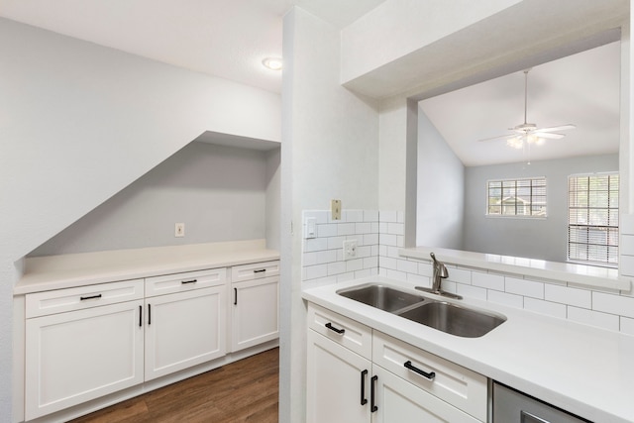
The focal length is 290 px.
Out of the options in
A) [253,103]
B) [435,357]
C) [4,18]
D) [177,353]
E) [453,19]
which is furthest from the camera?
[253,103]

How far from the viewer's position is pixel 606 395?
0.71 m

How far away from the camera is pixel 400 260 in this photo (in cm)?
183

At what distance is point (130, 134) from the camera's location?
77.0 inches

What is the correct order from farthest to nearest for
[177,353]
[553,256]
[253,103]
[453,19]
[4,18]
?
[553,256]
[253,103]
[177,353]
[4,18]
[453,19]

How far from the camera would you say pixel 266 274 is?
8.39 ft

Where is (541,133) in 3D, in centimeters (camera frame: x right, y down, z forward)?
(301, -105, 388)

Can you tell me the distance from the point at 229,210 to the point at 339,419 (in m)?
2.05

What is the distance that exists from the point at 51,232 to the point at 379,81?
2122 mm

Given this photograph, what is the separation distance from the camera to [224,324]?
7.68ft

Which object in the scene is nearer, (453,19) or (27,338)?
(453,19)

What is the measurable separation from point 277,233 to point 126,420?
174 centimetres

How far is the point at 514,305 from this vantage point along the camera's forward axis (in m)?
1.34

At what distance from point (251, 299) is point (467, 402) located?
1887 millimetres

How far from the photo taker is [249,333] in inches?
97.6

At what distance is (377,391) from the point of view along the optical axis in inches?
46.9

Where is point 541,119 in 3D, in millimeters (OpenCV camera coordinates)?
(3736, -1534, 4805)

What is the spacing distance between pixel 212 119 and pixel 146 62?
0.55 meters

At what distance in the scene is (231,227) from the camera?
288 cm

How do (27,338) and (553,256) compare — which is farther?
(553,256)

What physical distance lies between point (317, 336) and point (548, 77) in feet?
15.1

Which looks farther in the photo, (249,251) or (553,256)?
(553,256)

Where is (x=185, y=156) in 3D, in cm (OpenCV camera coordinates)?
(-118, -50, 260)
